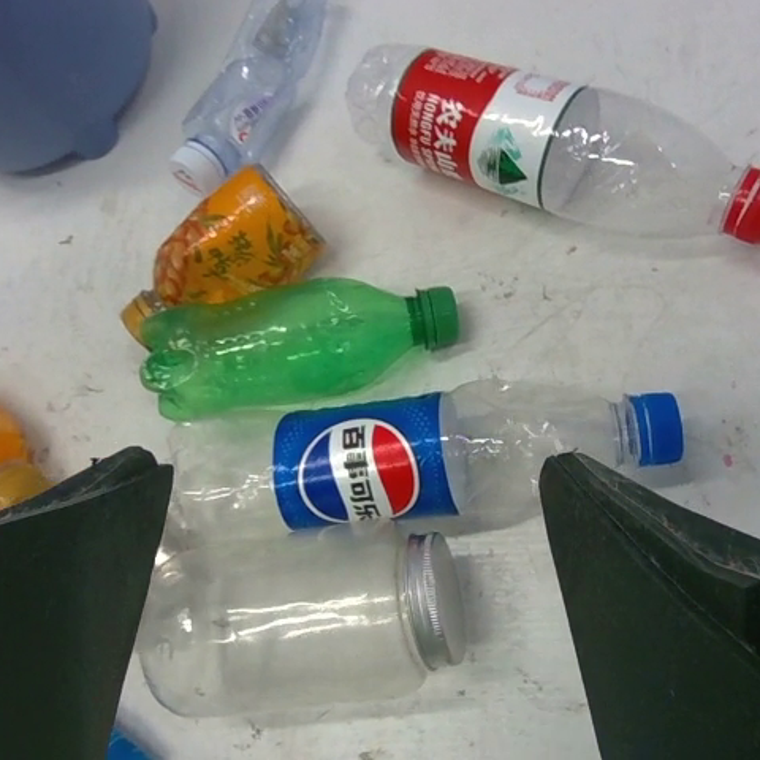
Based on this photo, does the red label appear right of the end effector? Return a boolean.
True
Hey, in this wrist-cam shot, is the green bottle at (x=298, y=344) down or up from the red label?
down
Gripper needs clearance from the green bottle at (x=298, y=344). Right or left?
right
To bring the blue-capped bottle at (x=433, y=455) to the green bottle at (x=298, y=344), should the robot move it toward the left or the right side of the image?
left
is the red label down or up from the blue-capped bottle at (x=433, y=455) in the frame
up
